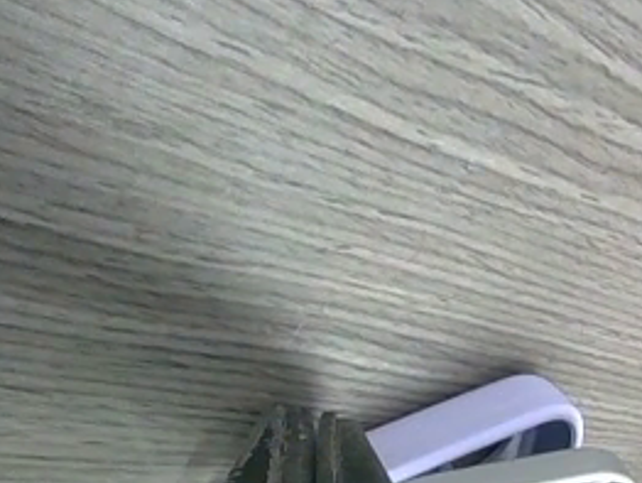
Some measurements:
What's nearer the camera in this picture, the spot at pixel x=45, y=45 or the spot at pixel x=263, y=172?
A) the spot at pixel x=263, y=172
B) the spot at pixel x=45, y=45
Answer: B
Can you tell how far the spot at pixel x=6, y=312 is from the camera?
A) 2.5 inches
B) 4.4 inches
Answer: B
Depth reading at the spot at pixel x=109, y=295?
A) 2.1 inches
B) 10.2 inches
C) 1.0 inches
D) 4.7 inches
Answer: D
